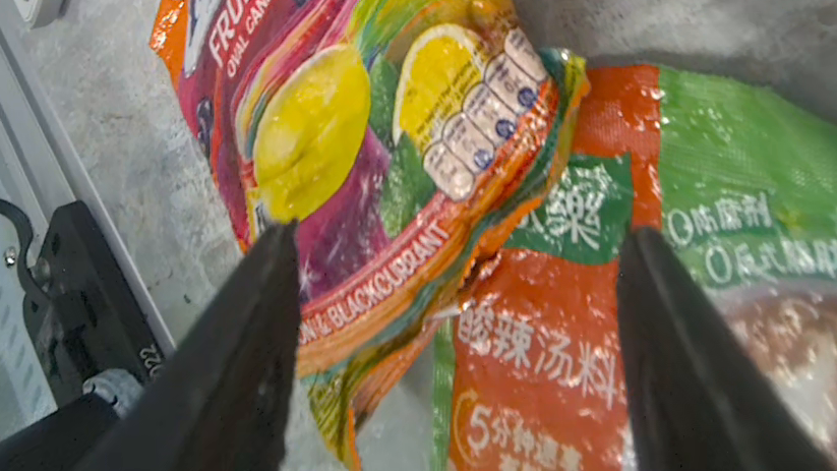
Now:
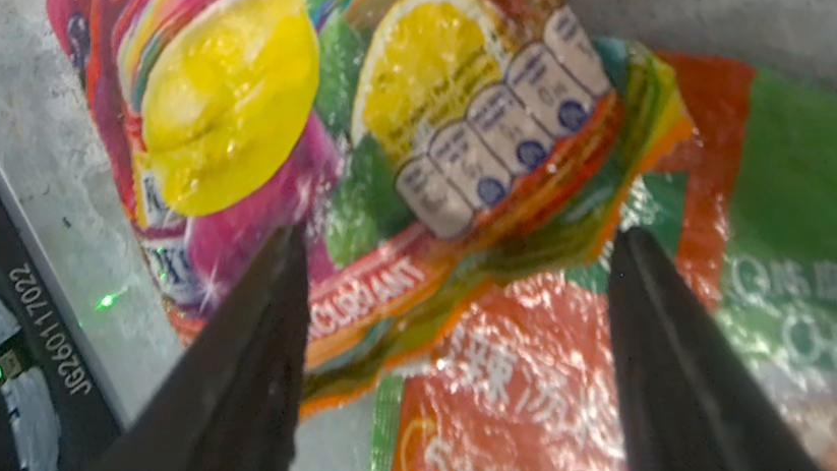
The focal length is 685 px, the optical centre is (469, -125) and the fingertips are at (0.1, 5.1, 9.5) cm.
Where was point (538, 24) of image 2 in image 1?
[501, 41]
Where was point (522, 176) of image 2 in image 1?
[501, 144]
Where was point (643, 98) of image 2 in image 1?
[570, 82]
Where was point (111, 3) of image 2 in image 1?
[230, 81]
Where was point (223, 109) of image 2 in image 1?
[309, 140]
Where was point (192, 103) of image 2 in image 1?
[288, 140]
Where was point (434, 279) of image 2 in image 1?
[455, 237]
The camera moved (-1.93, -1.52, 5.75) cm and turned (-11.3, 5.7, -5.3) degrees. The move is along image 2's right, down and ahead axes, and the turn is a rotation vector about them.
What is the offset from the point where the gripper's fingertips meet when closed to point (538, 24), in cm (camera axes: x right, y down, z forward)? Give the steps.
Same point in image 1: (501, 41)
Lens distortion: small
Without the rotation = (501, 41) rotated by (11.3, -5.7, 5.3) degrees = (424, -98)
Shift in y = -98 − 24 = -122 px
Pixels from centre = -98 − (-125) = 27 px
Depth = (focal length × move down − pixels from centre × move ahead) / shift = (685 × (-1.52) − 27 × 5.75) / (-122) = (-1041.2 − 155.25) / (-122) = -1196.45 / (-122) = 9.8 cm
Right of the camera = (x − centre x) × depth / focal length = (538 − 469) × 9.8 / 685 = 1.0 cm
Down from the camera = (y − centre y) × depth / focal length = (24 − (-125)) × 9.8 / 685 = 2.1 cm
Offset = (right, down, depth) − fingertips = (1.0, 2.1, 9.8) − (0.1, 5.1, 9.5) = (0.9, -3.0, 0.3) cm
Is that point where the fingertips would close? no
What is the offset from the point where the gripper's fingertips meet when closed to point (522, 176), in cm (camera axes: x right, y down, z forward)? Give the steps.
Same point in image 1: (501, 144)
Lens distortion: small
Without the rotation = (501, 144) rotated by (11.3, -5.7, 5.3) degrees = (415, -3)
Shift in y = -3 − 176 = -179 px
Pixels from centre = -3 − (-125) = 122 px
Depth = (focal length × move down − pixels from centre × move ahead) / shift = (685 × (-1.52) − 122 × 5.75) / (-179) = (-1041.2 − 701.5) / (-179) = -1742.7 / (-179) = 9.7 cm
Right of the camera ≈ 0.8 cm
Down from the camera ≈ 4.0 cm
Offset = (right, down, depth) − fingertips = (0.8, 4.0, 9.7) − (0.1, 5.1, 9.5) = (0.7, -1.1, 0.2) cm
Is that point where the fingertips would close? maybe
